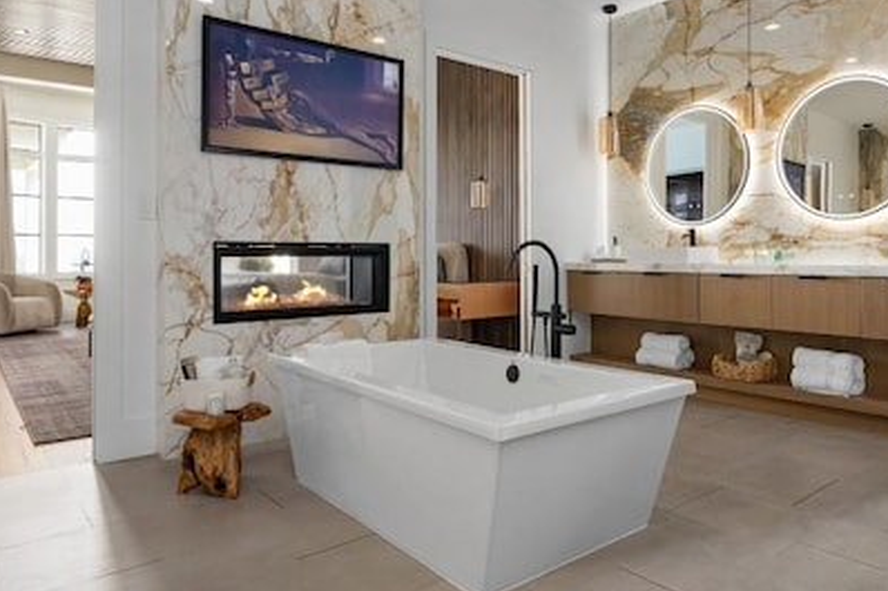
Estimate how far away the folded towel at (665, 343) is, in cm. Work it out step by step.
Opposite edges: (640, 340), (690, 343)
Physical size ≈ 36.3 cm
Size in the image = √((690 - 640)² + (343 - 340)²) = 50 px
Focal length ≈ 680 px
Distance from the camera = focal length × physical size / size in the image = 680 × 36.3 / 50 = 493.7 cm
